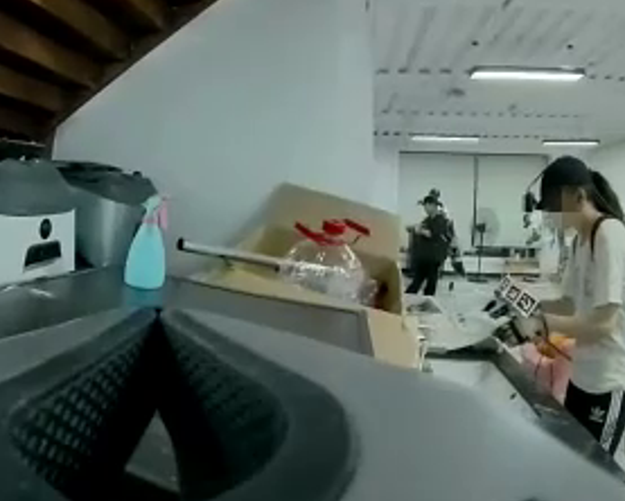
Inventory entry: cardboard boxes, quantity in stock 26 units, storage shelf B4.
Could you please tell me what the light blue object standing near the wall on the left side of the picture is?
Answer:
It is a spray bottle with a pink nozzle.
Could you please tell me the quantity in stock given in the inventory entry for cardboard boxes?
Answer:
The quantity in stock is 26 units.
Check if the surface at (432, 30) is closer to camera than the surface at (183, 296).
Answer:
No.
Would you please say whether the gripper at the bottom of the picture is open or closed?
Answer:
It appears closed.
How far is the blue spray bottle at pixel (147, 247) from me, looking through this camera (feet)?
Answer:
2.1
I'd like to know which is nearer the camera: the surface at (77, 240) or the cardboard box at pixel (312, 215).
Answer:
surface at (77, 240)
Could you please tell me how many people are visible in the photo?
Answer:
There are two people visible.
